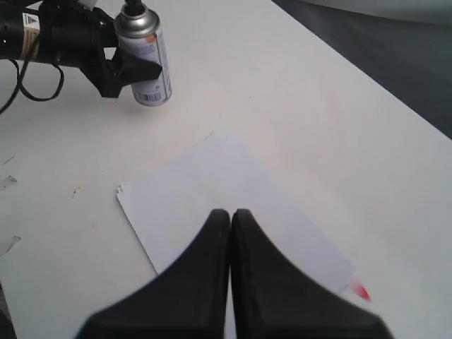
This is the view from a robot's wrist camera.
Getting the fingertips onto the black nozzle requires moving 12 centimeters left, 9 centimeters up and 42 centimeters forward.
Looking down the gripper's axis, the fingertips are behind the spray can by 41 centimeters.
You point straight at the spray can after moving 12 centimeters left and 8 centimeters up.
